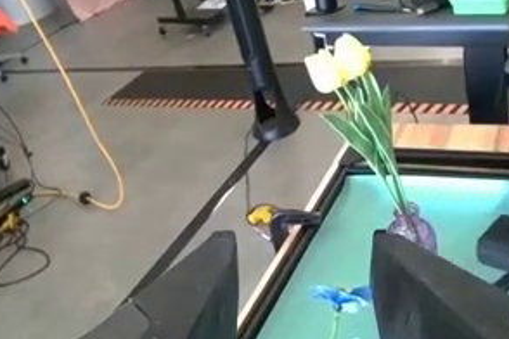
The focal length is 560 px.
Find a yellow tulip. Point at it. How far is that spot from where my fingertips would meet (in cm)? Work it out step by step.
Where the fingertips would meet: at (307, 255), depth ~ 11.0 cm
Yellow tulip: at (322, 68), depth ~ 59.8 cm
Ahead = object depth - fingertip depth = 59.8 - 11.0 = 48.8 cm
Right of the fingertips ~ 6.1 cm
Down from the fingertips ~ -11.4 cm
Distance = sqrt(ahead**2 + right**2 + down**2) = sqrt(48.8**2 + 6.1**2 + (-11.4)**2) = 50.5 cm
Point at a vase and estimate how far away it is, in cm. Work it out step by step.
Location: (411, 220)
Edges: (395, 214), (435, 232)
Apparent span = sqrt((435 - 395)**2 + (232 - 214)**2) = 44 px
True span ~ 5.3 cm
Depth = focal length * true span / apparent span = 560 * 5.3 / 44 = 67.5 cm
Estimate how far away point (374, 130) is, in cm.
62.0
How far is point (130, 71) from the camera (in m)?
4.314
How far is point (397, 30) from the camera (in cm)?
109.7
